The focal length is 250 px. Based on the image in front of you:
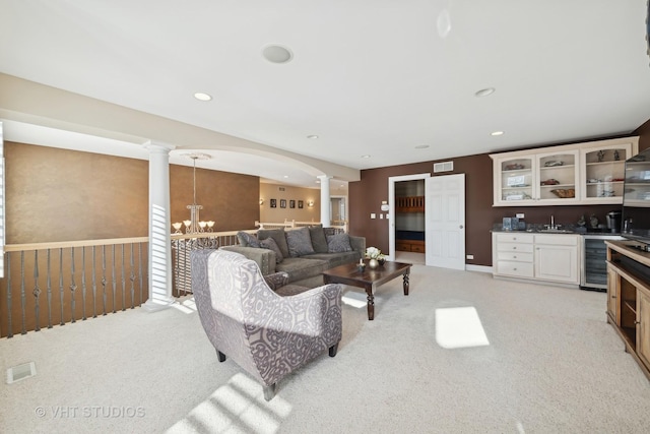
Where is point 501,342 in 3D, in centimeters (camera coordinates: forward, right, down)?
(233, 162, 115)

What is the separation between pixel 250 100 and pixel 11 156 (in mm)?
4568

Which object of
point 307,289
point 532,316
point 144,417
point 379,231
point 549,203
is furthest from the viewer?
point 379,231

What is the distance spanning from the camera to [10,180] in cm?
413

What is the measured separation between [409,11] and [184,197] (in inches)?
252

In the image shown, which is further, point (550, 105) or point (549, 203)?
point (549, 203)

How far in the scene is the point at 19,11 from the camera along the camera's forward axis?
152 cm

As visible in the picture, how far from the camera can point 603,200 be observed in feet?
13.0

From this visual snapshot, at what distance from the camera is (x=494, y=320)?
2.80 metres

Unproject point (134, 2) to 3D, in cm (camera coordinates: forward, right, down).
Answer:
(145, -109, -122)

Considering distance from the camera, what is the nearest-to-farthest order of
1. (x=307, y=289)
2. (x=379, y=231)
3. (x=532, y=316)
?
(x=307, y=289) < (x=532, y=316) < (x=379, y=231)

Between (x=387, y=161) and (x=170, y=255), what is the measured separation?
4.69 meters

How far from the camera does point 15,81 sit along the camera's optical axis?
7.39 feet

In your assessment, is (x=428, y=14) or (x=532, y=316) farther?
(x=532, y=316)

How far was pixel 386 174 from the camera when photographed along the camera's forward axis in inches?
259

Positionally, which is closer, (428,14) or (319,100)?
(428,14)

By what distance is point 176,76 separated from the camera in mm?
2244

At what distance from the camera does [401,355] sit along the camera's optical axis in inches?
84.6

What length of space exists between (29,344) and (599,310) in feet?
20.1

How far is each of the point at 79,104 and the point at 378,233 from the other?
5916 millimetres

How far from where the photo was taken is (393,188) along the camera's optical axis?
21.2 feet

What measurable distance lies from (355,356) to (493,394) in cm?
97

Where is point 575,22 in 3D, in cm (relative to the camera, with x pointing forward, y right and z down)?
(164, 162, -125)
